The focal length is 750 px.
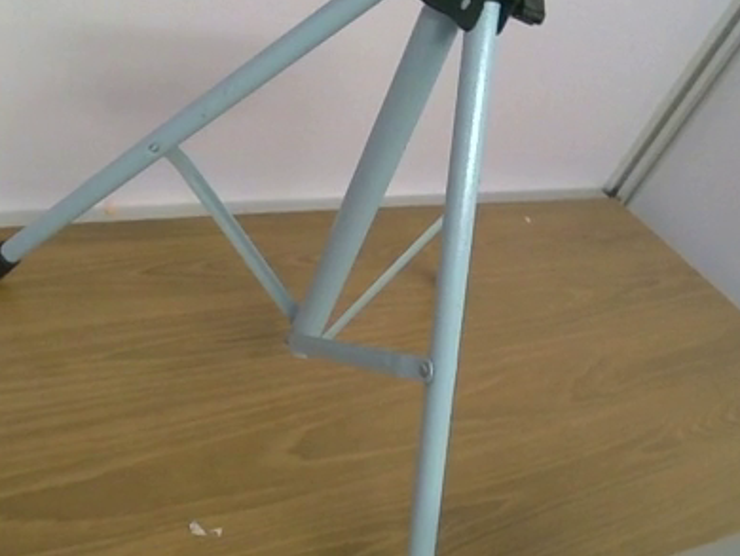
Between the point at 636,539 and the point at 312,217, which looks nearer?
the point at 636,539

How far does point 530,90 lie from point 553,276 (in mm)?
179

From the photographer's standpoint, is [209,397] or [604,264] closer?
[209,397]

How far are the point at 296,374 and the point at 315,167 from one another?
0.233 metres

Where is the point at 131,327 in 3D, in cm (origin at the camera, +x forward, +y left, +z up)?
(46.4, 15.2, -3.1)

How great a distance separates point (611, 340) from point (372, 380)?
0.257 metres

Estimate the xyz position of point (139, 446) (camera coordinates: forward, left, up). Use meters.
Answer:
(0.397, 0.128, -0.094)

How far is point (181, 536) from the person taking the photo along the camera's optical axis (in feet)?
1.196

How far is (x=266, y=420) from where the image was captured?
1.468ft

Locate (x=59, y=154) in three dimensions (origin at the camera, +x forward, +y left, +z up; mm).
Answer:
(515, 219, 87)

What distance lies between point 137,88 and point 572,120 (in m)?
0.474

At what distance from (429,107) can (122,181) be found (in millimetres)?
350

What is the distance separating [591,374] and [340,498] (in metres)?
0.277

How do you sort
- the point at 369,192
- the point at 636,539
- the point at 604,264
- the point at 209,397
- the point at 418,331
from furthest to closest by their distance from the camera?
the point at 604,264 → the point at 418,331 → the point at 636,539 → the point at 209,397 → the point at 369,192

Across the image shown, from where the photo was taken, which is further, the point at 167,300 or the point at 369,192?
the point at 167,300

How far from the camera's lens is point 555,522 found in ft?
1.552

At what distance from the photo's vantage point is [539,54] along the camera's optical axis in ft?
2.362

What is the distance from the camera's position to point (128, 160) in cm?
39.2

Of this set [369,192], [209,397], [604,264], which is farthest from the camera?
[604,264]

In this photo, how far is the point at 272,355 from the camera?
493 mm

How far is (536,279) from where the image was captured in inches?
27.50

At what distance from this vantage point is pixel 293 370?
1.604 feet

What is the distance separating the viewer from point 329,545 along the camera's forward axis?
15.56 inches
